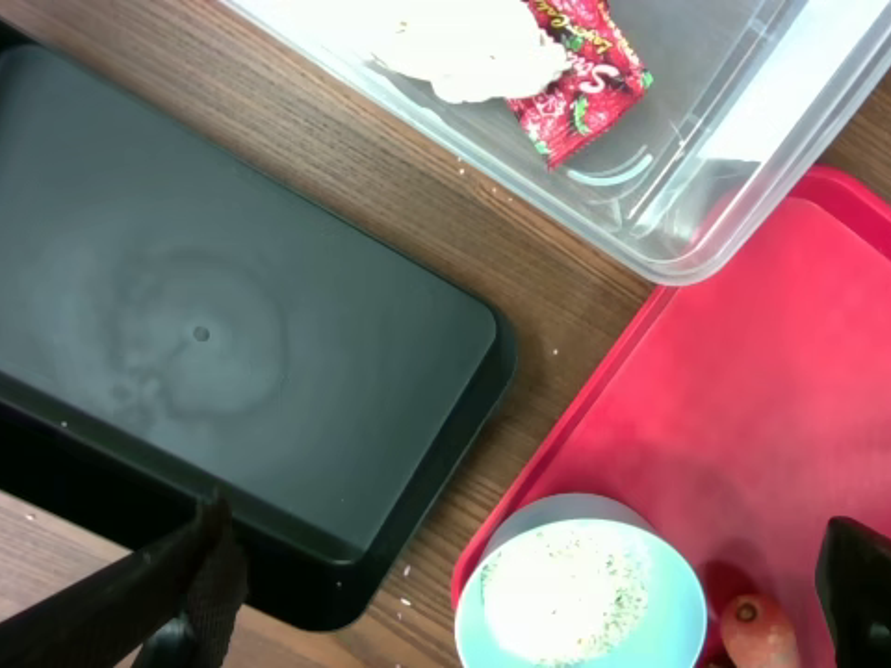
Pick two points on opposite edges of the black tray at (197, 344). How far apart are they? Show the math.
Actual size ≈ 18.1 cm
Opposite edges: (44, 508), (239, 164)
Size in pixels = √((239 − 44)² + (508 − 164)²) = 395 px
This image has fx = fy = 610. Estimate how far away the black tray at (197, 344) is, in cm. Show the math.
Distance = focal length × actual size ÷ size in pixels = 610 × 18.1 ÷ 395 = 28.0 cm
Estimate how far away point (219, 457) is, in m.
0.31
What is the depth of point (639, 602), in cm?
32.4
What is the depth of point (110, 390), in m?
0.30
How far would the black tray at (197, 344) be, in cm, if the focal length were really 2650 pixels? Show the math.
Distance = focal length × actual size ÷ size in pixels = 2650 × 18.1 ÷ 395 = 121.4 cm
